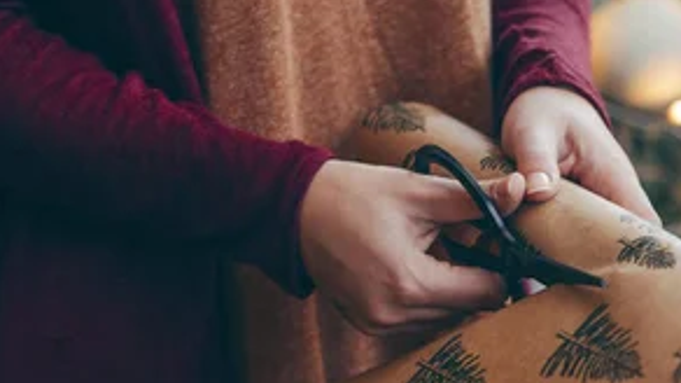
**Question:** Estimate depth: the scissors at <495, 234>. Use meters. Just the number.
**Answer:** 1.56

